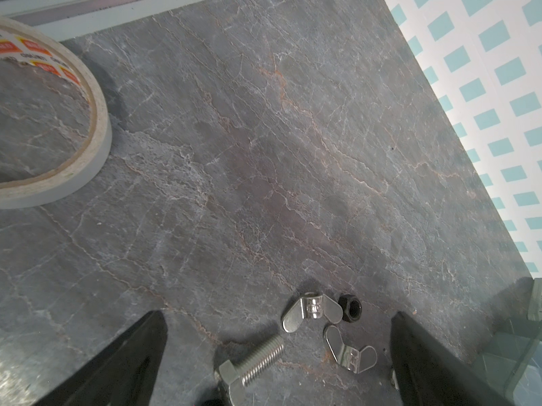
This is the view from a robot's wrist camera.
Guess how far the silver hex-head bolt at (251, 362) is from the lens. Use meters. Maybe 0.161 m.
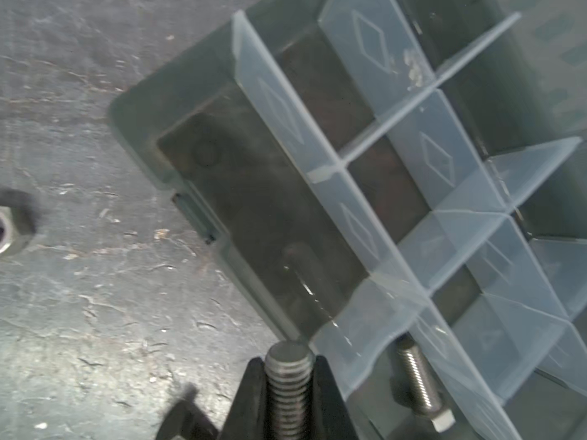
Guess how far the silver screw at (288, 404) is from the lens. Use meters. Maybe 0.071 m.
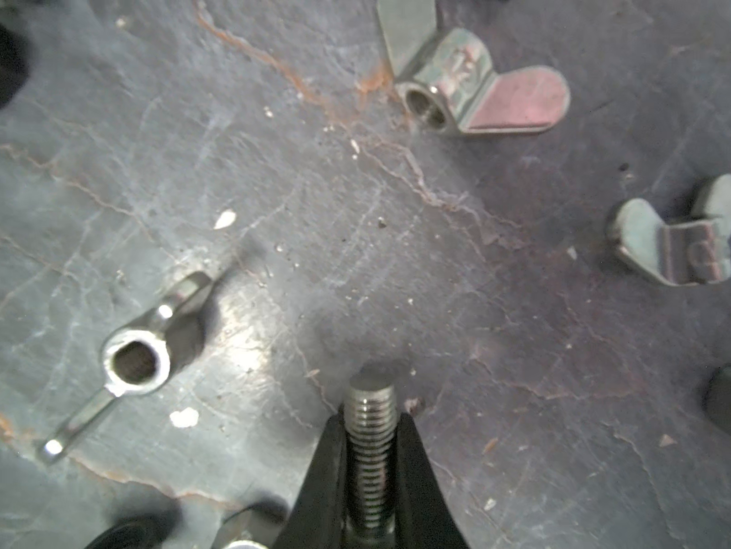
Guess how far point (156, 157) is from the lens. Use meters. Maybe 0.086 m.
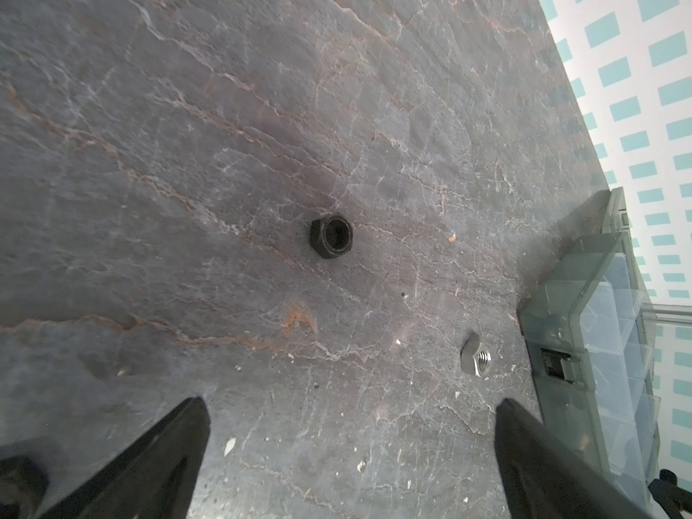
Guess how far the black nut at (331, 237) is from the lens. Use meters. Maybe 0.157 m.
